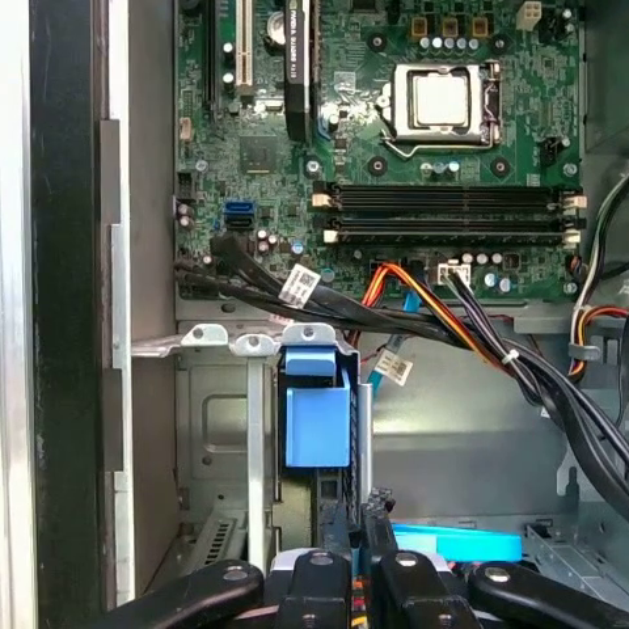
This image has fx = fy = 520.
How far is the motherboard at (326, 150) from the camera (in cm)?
31.8
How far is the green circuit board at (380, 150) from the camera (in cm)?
31.8
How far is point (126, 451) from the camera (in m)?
0.159
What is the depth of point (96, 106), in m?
0.152
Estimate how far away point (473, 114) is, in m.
0.310
